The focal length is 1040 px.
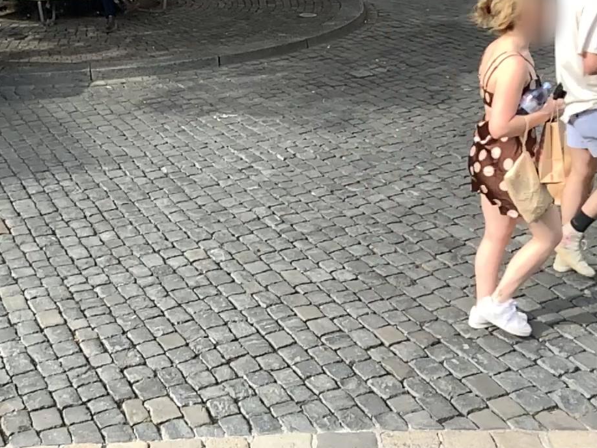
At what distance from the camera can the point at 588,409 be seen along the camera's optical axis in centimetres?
458

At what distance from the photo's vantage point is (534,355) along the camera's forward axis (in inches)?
197

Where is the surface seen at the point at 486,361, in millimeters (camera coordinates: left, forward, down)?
(-878, 4955, 643)

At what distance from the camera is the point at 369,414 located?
4525 millimetres

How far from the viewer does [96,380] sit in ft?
15.6

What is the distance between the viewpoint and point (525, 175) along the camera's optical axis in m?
4.63

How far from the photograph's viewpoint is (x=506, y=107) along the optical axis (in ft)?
14.7

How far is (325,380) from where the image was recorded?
478 cm

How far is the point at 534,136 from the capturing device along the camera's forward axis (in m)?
4.55

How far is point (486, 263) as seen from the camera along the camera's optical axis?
4995 millimetres
